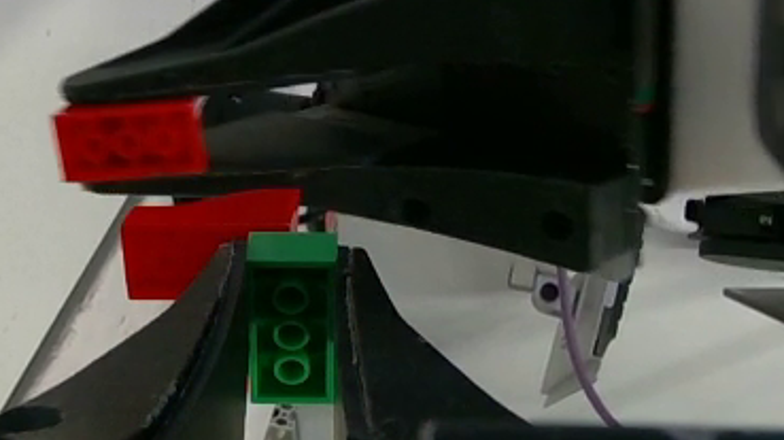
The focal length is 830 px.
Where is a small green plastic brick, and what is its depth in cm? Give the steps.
Position in the image: (290, 266)
Endpoints: (291, 232), (291, 402)
Span in the image = 402 - 232 = 170 px
True span ≈ 2.9 cm
Distance from the camera = focal length * true span / span in the image = 830 * 2.9 / 170 = 14.2 cm
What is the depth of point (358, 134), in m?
0.191
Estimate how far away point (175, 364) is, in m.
0.090
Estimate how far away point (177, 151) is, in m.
0.188
